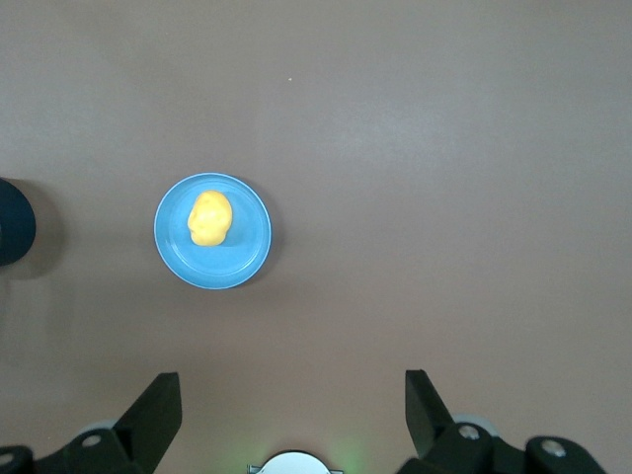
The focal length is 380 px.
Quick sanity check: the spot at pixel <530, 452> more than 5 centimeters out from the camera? yes
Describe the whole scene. A small blue plate with a lumpy yellow object on it sits on a plain greyish-beige surface. A dark blue rounded object is partly visible at the left edge. Two black gripper fingers reach in from the bottom, with a white rounded part between them.
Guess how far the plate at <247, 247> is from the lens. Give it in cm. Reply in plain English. Around 66.0 centimeters.
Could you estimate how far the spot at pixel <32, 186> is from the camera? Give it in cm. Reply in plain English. Somewhere near 65.4 centimeters.
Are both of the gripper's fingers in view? Yes, both are visible.
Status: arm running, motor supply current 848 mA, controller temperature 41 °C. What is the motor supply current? 848 mA
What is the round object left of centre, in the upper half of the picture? A blue plate.
